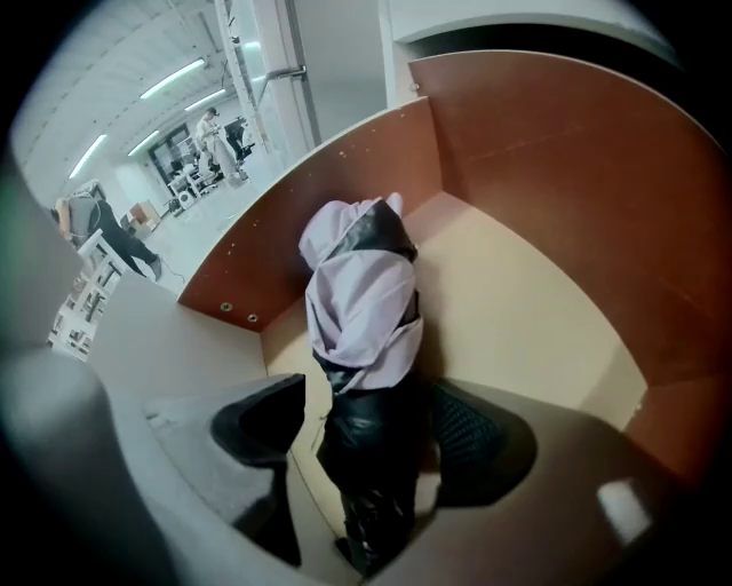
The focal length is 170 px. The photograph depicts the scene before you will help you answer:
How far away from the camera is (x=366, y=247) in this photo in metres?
0.095

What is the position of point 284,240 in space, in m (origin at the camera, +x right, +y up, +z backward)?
(-0.065, 0.041, -0.124)

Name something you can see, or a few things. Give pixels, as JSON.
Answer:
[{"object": "umbrella", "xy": [359, 308]}]

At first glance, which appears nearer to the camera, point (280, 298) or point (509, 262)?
point (509, 262)

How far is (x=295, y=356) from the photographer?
14.6 cm

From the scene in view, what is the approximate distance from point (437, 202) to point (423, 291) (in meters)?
0.101

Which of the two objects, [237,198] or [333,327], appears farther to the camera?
[237,198]

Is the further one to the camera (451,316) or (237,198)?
(237,198)

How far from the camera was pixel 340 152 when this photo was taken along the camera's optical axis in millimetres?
99

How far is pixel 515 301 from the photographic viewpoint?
4.09 inches

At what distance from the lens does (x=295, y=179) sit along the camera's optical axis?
9.9cm

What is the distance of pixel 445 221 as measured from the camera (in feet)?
0.495

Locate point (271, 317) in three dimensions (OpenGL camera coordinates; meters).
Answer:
(-0.102, -0.026, -0.169)

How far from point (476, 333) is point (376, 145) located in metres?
0.152

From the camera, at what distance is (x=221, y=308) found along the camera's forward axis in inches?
5.12

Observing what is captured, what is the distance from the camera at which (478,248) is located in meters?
0.130

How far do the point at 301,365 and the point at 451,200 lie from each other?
214 millimetres

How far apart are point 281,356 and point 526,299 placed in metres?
0.213
